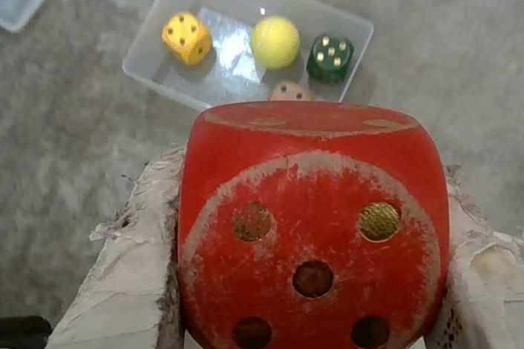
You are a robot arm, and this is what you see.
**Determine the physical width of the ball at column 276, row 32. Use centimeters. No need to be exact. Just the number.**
6

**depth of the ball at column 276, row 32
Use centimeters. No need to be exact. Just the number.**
59

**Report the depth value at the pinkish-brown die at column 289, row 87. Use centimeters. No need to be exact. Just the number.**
59

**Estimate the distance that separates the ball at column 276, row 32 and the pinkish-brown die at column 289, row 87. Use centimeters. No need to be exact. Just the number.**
7

